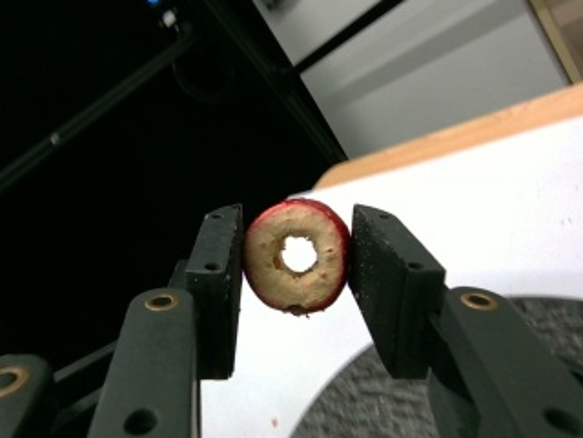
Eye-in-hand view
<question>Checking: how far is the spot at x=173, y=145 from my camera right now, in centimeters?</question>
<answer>139.5 cm</answer>
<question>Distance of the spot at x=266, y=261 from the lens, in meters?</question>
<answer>0.104 m</answer>
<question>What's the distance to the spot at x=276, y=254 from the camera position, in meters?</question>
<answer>0.105 m</answer>
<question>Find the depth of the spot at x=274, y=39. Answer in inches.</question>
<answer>60.2 in</answer>
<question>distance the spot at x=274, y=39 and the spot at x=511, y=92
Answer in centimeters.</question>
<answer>87.5 cm</answer>
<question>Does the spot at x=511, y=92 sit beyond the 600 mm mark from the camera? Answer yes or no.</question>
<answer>yes</answer>
